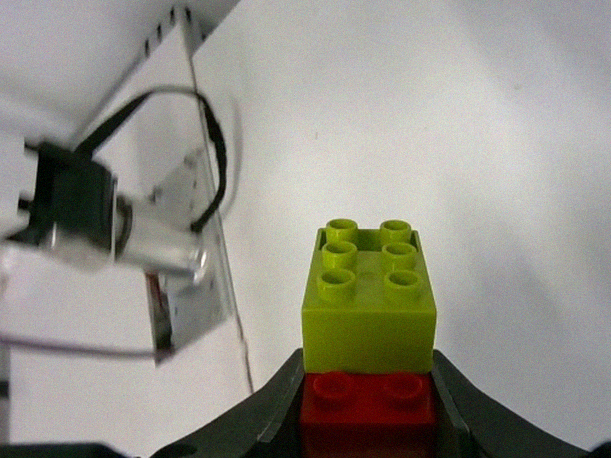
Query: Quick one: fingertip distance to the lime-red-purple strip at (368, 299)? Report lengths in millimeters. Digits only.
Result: 37
